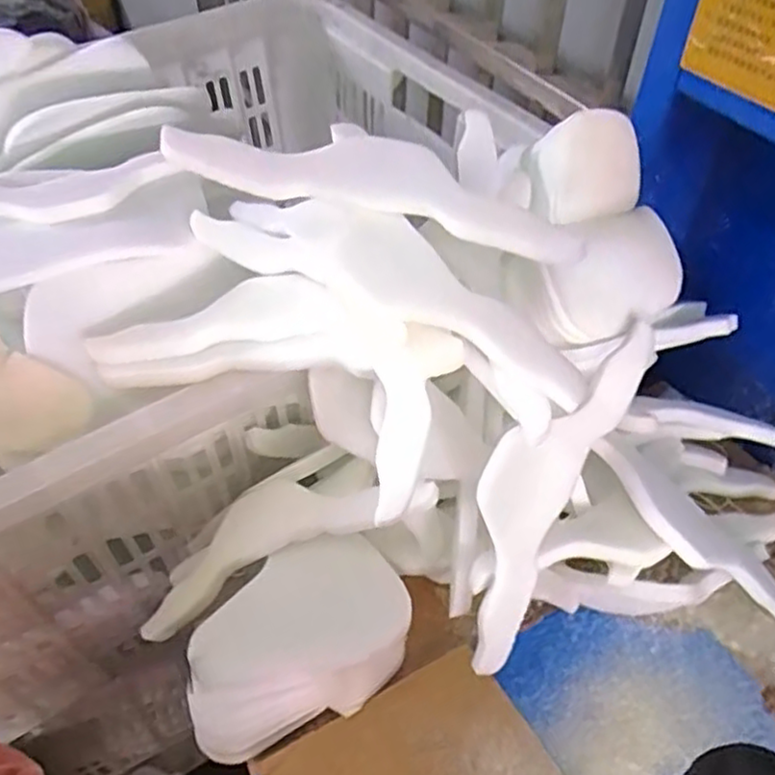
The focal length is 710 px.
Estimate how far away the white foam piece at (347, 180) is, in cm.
43.6
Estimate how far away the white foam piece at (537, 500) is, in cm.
44.6
